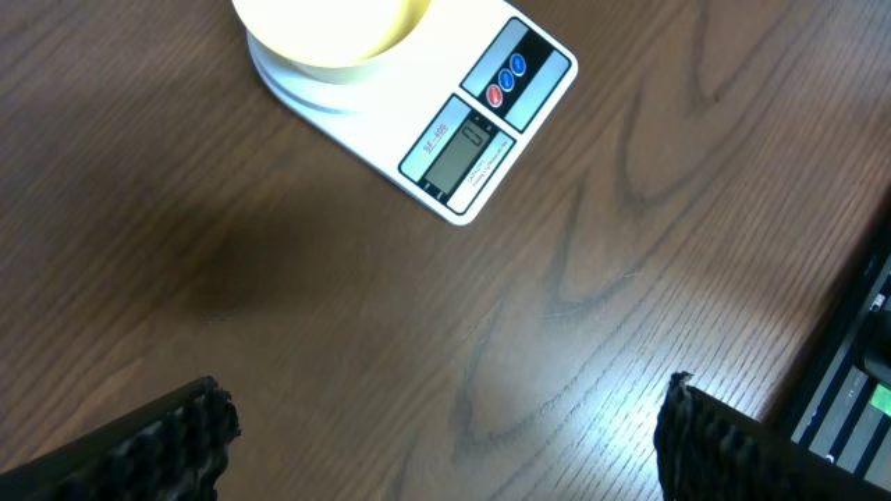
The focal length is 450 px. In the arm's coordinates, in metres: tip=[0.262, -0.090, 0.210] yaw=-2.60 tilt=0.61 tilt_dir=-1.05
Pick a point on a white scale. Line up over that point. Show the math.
White scale: at (440, 118)
Where the gripper would land: (441, 348)
Gap right in the picture ≈ -0.003 m
Gap up in the picture ≈ 0.155 m
Picture right, in the arm's axes = (cos(yaw), sin(yaw)) = (cos(-2.60), sin(-2.60)) = (-0.857, -0.516)
Picture up, in the arm's axes = (-sin(yaw), cos(yaw)) = (0.516, -0.857)
Move = gap right × picture right + gap up × picture up = -0.003 × (-0.857, -0.516) + 0.155 × (0.516, -0.857) = (0.083, -0.131) m
Goal = tip + move = (0.262, -0.090) + (0.083, -0.131) = (0.345, -0.221) m
Length of the move = √(0.083² + (-0.131)²) = 0.155 m
Lined up before the move (within 0.02 m)? 0.155 ≥ 0.02, so no
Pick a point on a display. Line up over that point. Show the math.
Display: at (468, 144)
Where the gripper would land: (441, 348)
Gap right in the picture ≈ 0.017 m
Gap up in the picture ≈ 0.138 m
Picture right, in the arm's axes = (cos(yaw), sin(yaw)) = (cos(-2.60), sin(-2.60)) = (-0.857, -0.516)
Picture up, in the arm's axes = (-sin(yaw), cos(yaw)) = (0.516, -0.857)
Move = gap right × picture right + gap up × picture up = 0.017 × (-0.857, -0.516) + 0.138 × (0.516, -0.857) = (0.057, -0.127) m
Goal = tip + move = (0.262, -0.090) + (0.057, -0.127) = (0.319, -0.217) m
Length of the move = √(0.057² + (-0.127)²) = 0.139 m
Lined up before the move (within 0.02 m)? 0.139 ≥ 0.02, so no
